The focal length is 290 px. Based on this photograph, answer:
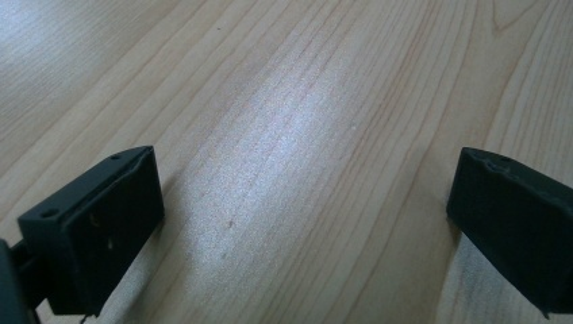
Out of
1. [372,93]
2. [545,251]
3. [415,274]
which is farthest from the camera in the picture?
[372,93]

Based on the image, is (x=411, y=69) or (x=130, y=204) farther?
(x=411, y=69)

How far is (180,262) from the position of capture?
0.091 meters

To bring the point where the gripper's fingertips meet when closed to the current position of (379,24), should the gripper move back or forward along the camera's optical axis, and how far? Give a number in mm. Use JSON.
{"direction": "forward", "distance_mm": 18}

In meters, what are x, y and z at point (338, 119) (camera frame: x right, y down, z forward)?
(0.020, -0.016, 0.111)

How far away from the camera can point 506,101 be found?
115mm

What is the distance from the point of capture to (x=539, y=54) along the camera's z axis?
12.5cm

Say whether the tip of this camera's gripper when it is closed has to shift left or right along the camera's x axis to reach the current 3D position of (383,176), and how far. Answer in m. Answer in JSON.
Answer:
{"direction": "right", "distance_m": 0.024}

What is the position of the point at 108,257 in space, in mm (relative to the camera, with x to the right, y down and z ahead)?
(-39, 21, 64)

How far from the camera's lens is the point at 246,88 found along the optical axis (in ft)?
0.380

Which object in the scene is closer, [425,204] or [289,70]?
[425,204]

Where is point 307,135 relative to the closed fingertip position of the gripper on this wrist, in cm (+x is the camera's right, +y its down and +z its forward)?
(-0.2, -1.2, -0.3)

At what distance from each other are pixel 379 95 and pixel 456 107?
3.0 centimetres

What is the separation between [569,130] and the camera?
0.111m

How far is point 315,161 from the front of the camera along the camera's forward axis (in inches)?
4.11

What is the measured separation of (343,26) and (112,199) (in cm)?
11.4

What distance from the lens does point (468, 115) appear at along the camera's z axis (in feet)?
0.370

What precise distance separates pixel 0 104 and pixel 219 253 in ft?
0.337

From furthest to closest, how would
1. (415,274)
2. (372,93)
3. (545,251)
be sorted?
(372,93) → (415,274) → (545,251)

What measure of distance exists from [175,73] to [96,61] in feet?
0.110

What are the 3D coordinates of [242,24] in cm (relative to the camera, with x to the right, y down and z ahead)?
(-1.9, -6.0, 12.9)

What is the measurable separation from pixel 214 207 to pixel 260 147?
26 millimetres

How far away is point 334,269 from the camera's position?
0.091 metres

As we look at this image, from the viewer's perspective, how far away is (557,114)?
0.372 feet

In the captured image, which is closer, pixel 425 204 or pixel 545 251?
pixel 545 251

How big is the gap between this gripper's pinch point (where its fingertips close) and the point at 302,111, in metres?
0.022

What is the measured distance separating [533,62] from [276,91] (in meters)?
0.109
